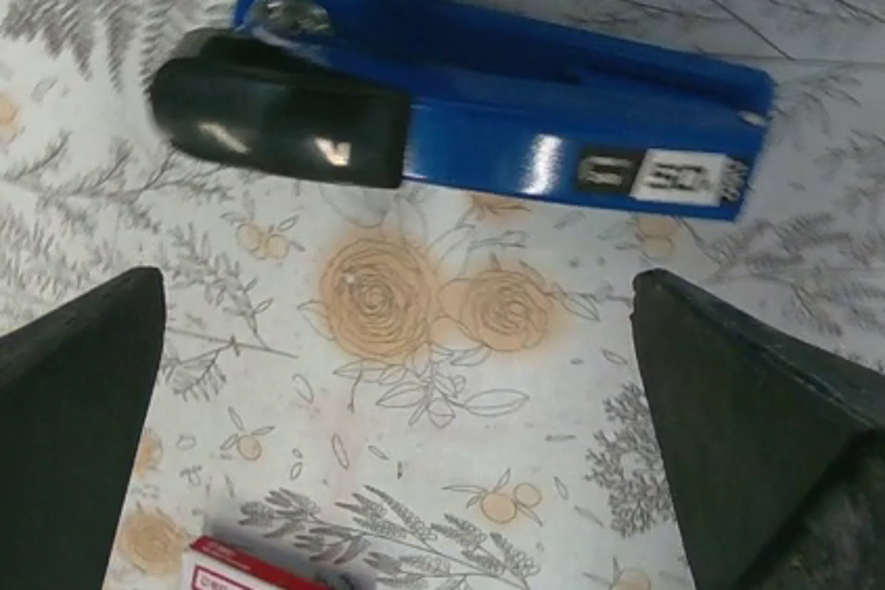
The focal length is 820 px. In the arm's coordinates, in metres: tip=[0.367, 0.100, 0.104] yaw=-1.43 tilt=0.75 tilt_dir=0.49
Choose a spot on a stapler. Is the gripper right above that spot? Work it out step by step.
Stapler: at (354, 80)
Where the gripper would land: (503, 191)
Offset right in the image ≈ -0.022 m
Offset up in the image ≈ 0.035 m
Image right, in the arm's axes = (cos(yaw), sin(yaw)) = (cos(-1.43), sin(-1.43)) = (0.140, -0.990)
Image up, in the arm's axes = (-sin(yaw), cos(yaw)) = (0.990, 0.140)
Move = offset right × image right + offset up × image up = -0.022 × (0.140, -0.990) + 0.035 × (0.990, 0.140) = (0.032, 0.027) m
Goal = tip + move = (0.367, 0.100) + (0.032, 0.027) = (0.399, 0.127) m
Distance to move = √(0.032² + 0.027²) = 0.042 m
Lined up (within 0.02 m)? 0.042 ≥ 0.02, so no
